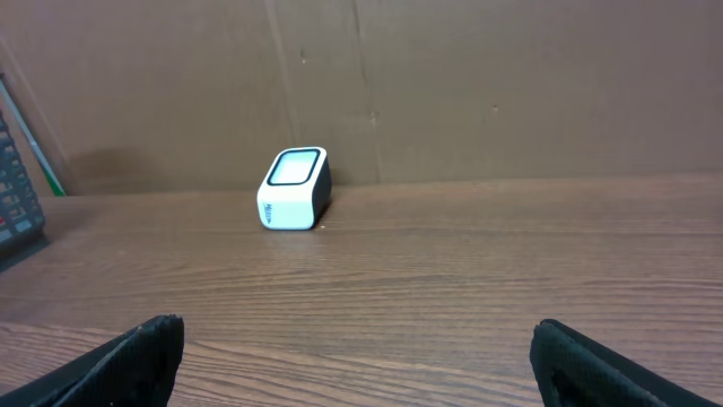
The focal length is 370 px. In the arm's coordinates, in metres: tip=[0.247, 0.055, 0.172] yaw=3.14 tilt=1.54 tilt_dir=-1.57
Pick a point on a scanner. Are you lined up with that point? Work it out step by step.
Scanner: pixel (294, 189)
Going straight down, the gripper lands: below the picture
Gap right in the picture ≈ -0.115 m
Gap up in the picture ≈ 0.410 m
Picture right, in the arm's axes = (cos(yaw), sin(yaw)) = (cos(3.14), sin(3.14)) = (-1.000, 0.002)
Picture up, in the arm's axes = (-sin(yaw), cos(yaw)) = (-0.002, -1.000)
Move = gap right · picture right + gap up · picture up = -0.115 · (-1.000, 0.002) + 0.410 · (-0.002, -1.000) = (0.114, -0.410) m
Goal = tip + move = (0.247, 0.055) + (0.114, -0.410) = (0.361, -0.355) m
Distance to move = √(0.114² + (-0.410)²) = 0.426 m
Lined up (within 0.02 m)? 0.426 ≥ 0.02, so no
